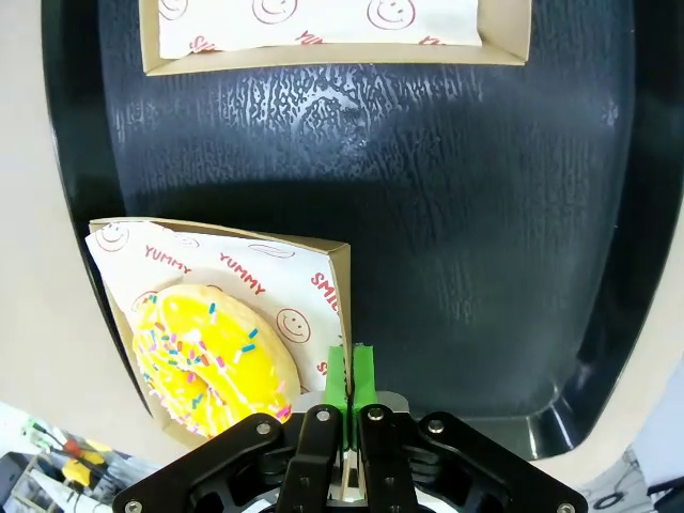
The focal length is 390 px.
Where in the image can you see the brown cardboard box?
(321, 257)

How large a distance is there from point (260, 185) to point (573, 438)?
0.235 m

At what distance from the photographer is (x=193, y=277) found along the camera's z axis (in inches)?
6.14

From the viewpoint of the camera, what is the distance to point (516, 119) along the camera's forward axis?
0.464 ft

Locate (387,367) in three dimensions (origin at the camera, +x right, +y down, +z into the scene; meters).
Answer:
(0.025, 0.057, 0.211)

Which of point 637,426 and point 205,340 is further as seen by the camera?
point 637,426

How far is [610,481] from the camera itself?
1668 mm

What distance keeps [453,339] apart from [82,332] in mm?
262

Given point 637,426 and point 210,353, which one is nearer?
point 210,353

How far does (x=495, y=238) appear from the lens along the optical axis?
0.550 feet

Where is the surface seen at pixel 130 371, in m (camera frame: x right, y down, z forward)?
(-0.127, 0.064, 0.204)

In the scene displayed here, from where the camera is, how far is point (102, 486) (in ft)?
2.138

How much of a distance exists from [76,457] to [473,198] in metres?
0.888

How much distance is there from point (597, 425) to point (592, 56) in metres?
0.247

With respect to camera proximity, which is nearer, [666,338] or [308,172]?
[308,172]

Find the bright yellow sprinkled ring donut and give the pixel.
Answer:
[213, 357]

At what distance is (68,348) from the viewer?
0.260 meters

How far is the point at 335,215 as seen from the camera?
0.171 m

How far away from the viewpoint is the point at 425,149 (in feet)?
0.502
